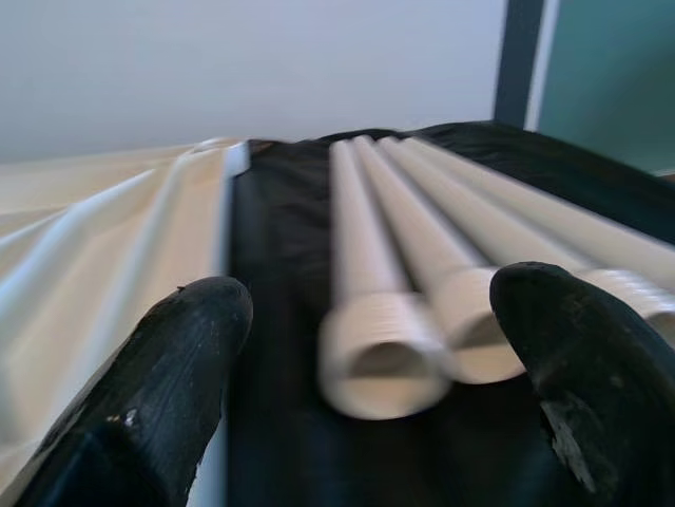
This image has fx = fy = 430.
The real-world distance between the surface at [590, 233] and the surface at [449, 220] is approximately eighty-six millimetres.
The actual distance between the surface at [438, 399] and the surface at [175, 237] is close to two hundred eleven millimetres.
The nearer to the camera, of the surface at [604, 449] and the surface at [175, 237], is the surface at [604, 449].
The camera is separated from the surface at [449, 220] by two hundred ninety-seven millimetres.
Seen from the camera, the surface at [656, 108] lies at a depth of eight hundred nine millimetres.
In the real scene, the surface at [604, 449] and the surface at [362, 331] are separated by one hundred one millimetres, point to point.
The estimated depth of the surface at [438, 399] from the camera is one hundred seventy millimetres.
